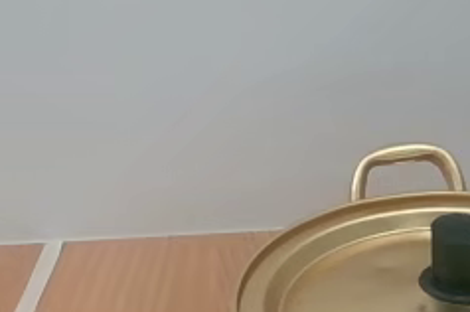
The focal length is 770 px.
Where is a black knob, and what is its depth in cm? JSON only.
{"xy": [463, 237], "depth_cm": 26.5}
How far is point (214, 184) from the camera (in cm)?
48.4
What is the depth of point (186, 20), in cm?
43.2
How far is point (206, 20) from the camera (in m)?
0.432
